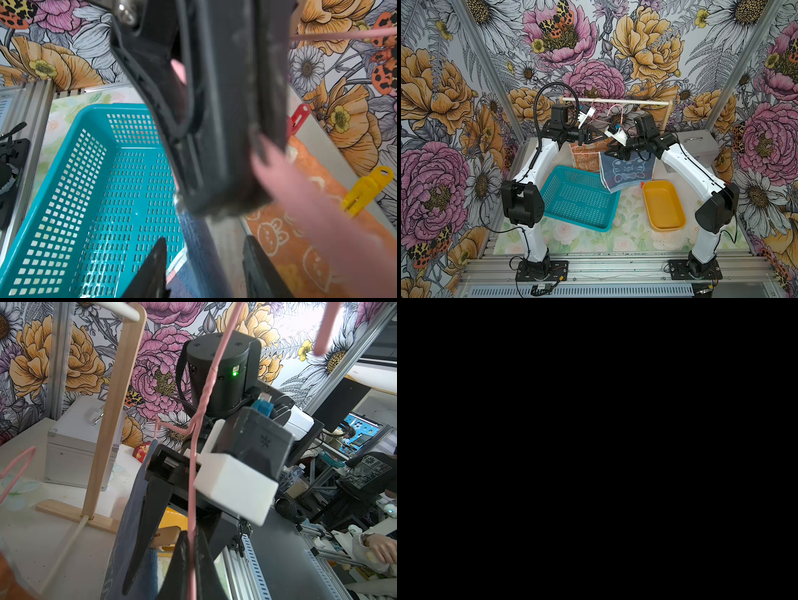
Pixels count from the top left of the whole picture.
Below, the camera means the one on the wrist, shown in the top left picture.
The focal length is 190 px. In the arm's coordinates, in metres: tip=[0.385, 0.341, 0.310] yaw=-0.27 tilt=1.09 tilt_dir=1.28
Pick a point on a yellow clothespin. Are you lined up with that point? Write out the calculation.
Yellow clothespin: at (363, 189)
Going straight down, the gripper lands at: (202, 272)
Gap right in the image ≈ 0.121 m
Gap up in the image ≈ 0.041 m
Image right, in the arm's axes = (cos(yaw), sin(yaw)) = (cos(-0.27), sin(-0.27)) = (0.964, -0.267)
Image up, in the arm's axes = (-sin(yaw), cos(yaw)) = (0.267, 0.964)
Move = gap right × image right + gap up × image up = 0.121 × (0.964, -0.267) + 0.041 × (0.267, 0.964) = (0.128, 0.007) m
Goal = tip + move = (0.385, 0.341) + (0.128, 0.007) = (0.513, 0.348) m
Distance to move = √(0.128² + 0.007²) = 0.128 m
Lined up (within 0.02 m)? 0.128 ≥ 0.02, so no
